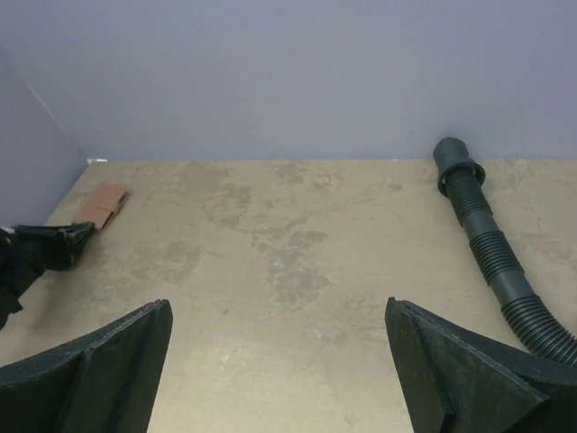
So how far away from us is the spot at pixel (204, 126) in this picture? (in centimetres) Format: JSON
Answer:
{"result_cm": 76.4}
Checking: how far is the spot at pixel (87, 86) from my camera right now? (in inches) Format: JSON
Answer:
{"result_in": 29.9}
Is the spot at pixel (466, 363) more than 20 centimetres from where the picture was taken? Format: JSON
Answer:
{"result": false}
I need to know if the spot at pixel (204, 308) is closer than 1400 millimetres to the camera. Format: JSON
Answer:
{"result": true}
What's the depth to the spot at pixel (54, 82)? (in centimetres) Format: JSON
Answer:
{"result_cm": 77.1}
